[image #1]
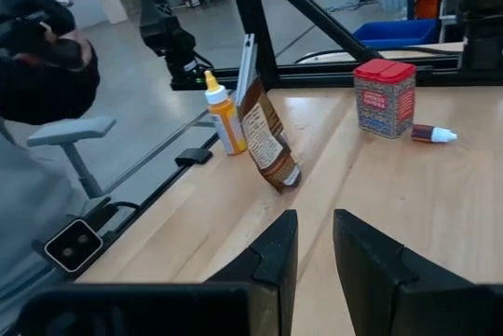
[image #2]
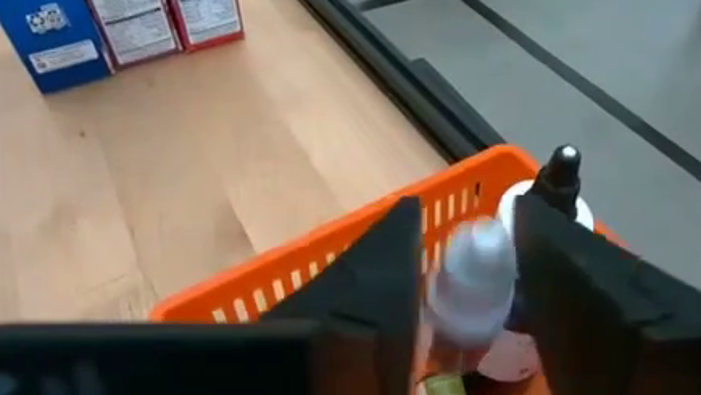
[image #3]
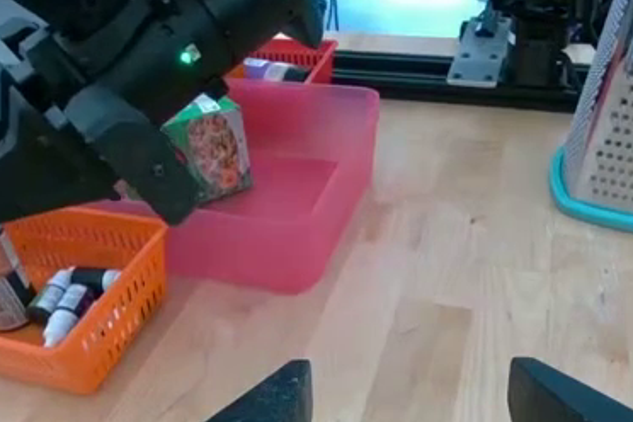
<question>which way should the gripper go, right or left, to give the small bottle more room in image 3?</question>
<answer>Right.</answer>
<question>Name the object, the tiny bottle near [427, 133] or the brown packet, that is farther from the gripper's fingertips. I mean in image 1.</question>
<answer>The tiny bottle.</answer>
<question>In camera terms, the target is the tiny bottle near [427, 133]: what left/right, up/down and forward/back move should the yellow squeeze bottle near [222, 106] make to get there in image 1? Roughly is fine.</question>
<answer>25 cm to the right, 4 cm down, 4 cm back.</answer>
